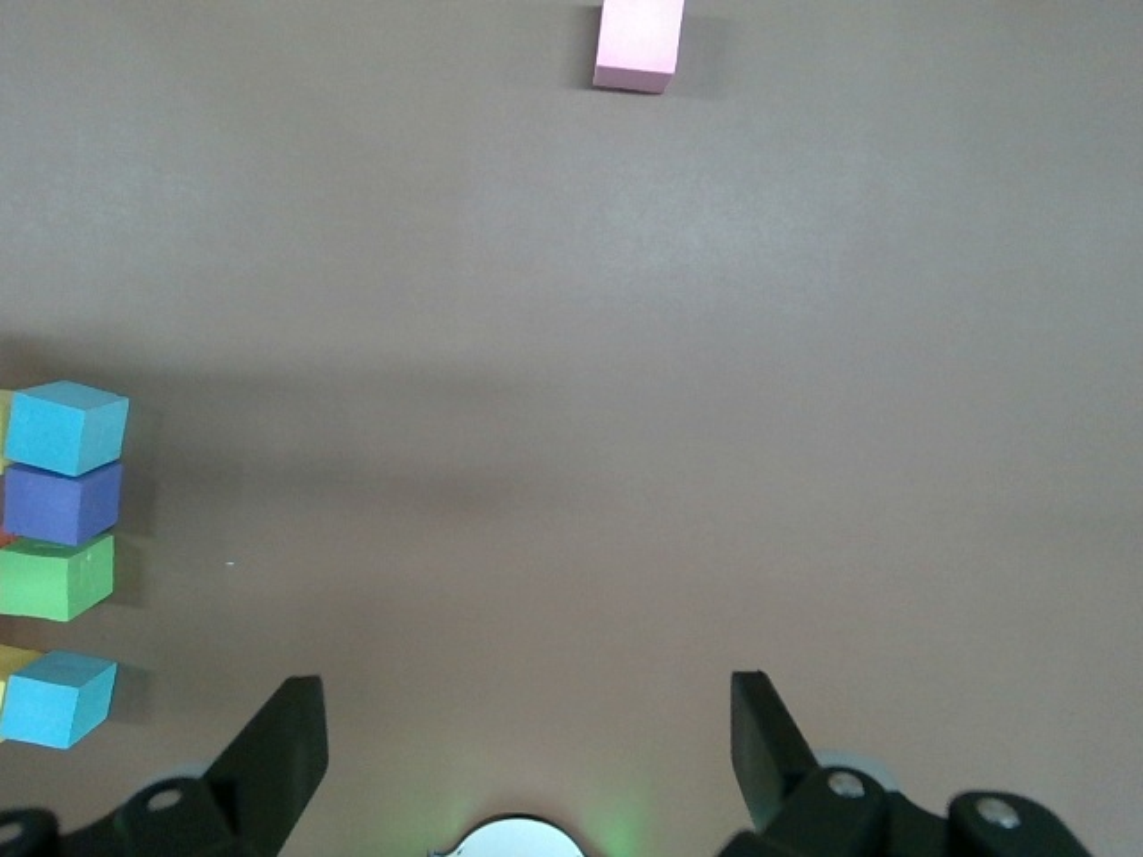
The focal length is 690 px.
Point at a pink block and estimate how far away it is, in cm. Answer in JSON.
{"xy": [636, 54], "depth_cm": 50.8}
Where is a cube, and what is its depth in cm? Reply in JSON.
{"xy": [65, 427], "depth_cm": 56.3}
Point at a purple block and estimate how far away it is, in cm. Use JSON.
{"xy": [49, 507], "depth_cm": 58.0}
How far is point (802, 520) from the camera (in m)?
0.65
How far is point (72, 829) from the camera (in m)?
0.68
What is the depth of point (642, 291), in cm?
60.4
